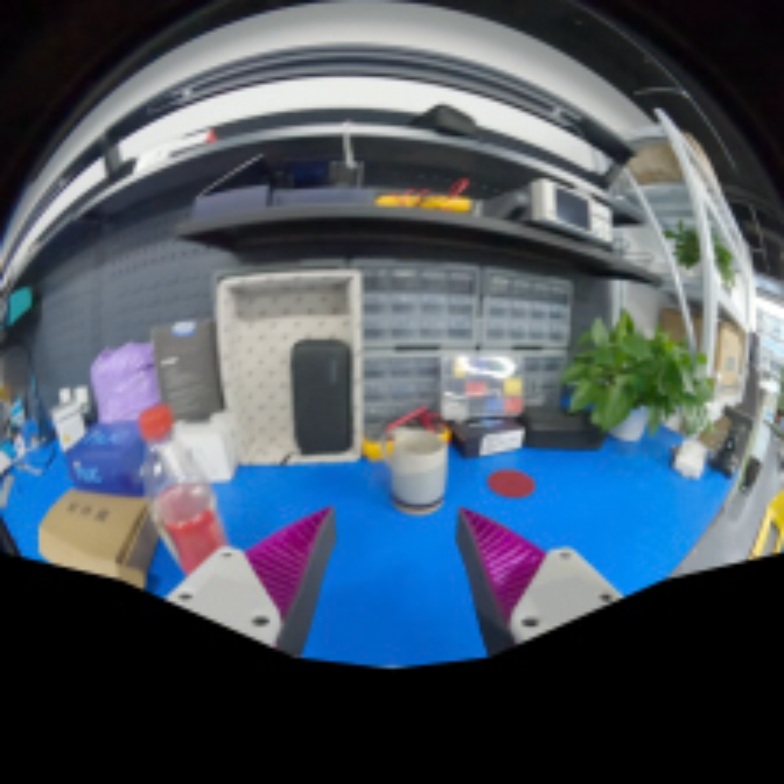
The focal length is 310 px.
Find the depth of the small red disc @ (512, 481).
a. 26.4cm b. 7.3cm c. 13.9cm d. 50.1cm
d
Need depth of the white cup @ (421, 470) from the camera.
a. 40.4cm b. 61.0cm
a
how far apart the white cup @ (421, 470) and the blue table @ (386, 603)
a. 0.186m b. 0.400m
a
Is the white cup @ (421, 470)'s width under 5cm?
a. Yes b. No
b
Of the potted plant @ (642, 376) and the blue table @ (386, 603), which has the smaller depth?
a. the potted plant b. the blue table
b
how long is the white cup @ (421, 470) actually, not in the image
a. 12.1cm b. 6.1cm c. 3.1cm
a
